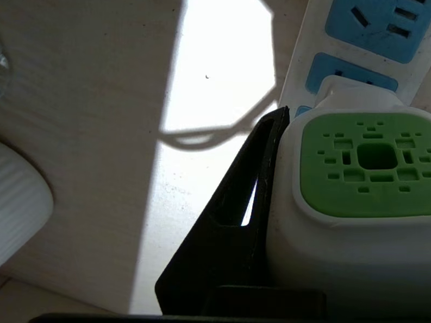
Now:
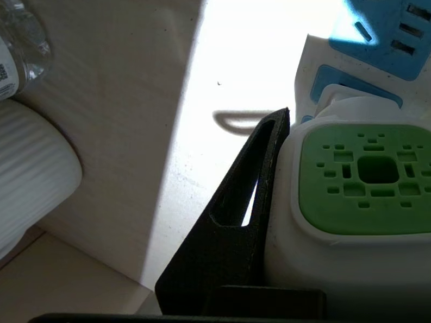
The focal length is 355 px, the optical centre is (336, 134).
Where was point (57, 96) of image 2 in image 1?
[19, 116]
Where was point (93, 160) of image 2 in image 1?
[65, 184]
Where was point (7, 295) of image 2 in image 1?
out of view
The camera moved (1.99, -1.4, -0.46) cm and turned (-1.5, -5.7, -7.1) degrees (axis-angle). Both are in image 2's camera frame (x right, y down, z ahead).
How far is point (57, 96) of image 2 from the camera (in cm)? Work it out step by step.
In image 1: (19, 116)
Lens distortion: small
Corrected for the turn = (19, 116) rotated by (1.5, 5.7, 7.1) degrees = (81, 74)
Shift in x = 81 - 57 = 24 px
Pixels from centre = 81 - 336 = -255 px
Depth = (focal length * move right - pixels from centre * move ahead) / shift = (355 * 1.99 - (-255) * (-0.46)) / 24 = (706.45 - 117.3) / 24 = 589.15 / 24 = 24.5 cm
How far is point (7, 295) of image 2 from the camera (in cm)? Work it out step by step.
In image 1: out of view, so can't triangulate
Estimated depth ≈ 32.6 cm
